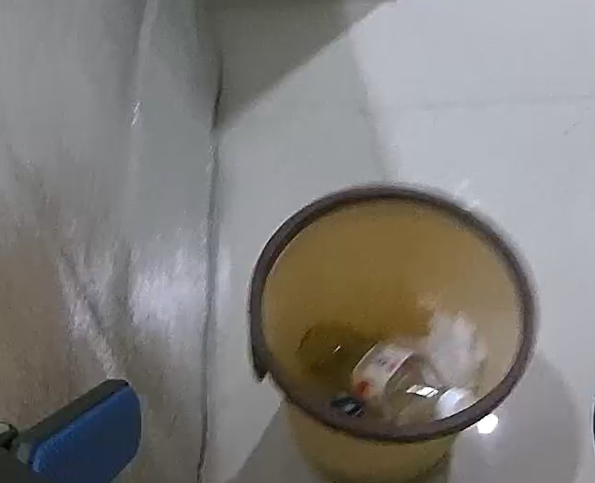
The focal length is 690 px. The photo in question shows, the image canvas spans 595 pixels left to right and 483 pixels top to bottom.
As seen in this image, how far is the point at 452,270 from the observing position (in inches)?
26.63

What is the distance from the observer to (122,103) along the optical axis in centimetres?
51.6

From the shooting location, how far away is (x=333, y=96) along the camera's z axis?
3.544 feet

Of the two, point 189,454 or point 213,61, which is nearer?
point 189,454

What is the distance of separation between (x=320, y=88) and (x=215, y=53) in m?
0.177

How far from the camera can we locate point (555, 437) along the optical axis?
75.6 centimetres

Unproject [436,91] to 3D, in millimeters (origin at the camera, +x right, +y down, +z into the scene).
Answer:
(224, -245, 1085)

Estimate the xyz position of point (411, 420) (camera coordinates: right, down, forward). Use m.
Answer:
(0.104, 0.169, 0.623)

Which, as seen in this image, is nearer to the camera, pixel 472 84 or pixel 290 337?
pixel 290 337

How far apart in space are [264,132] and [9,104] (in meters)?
0.776

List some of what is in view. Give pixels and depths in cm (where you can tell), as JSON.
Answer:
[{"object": "yellow waste bin", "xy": [369, 454]}, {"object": "red-and-white label", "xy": [378, 367], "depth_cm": 66.0}]

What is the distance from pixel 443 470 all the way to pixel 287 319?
0.849 ft

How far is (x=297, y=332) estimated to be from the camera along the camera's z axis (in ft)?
2.403

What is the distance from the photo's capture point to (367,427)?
0.516 meters

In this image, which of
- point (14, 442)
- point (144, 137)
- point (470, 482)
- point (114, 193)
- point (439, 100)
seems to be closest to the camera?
point (14, 442)

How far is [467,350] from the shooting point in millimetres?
710

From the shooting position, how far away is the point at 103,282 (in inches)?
16.89

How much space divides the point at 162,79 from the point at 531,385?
0.558 meters
